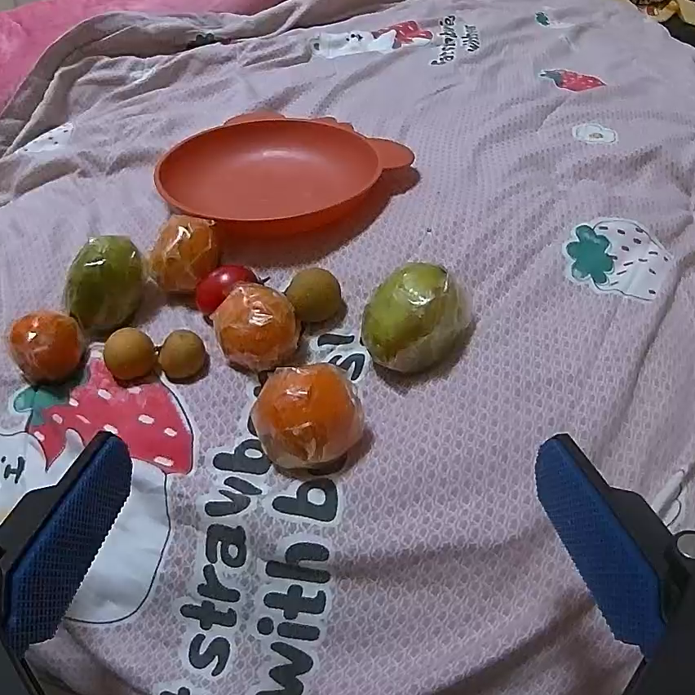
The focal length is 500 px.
> Grasp planning: width of the greenish fruit @ <418, 312>? Give it in millimetres. A rough figure will do.
~47 mm
> Which of these two is further from the camera: the red tomato, the orange plate?
the orange plate
> What is the depth value of the lilac quilt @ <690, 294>? Give it in millimetres. A rough figure will do.
~209 mm
> Taking depth into account, what's the distance between the lilac quilt @ <690, 294> and the red tomato @ <223, 280>? Give it in millimetres. A rough figure will do.
~241 mm
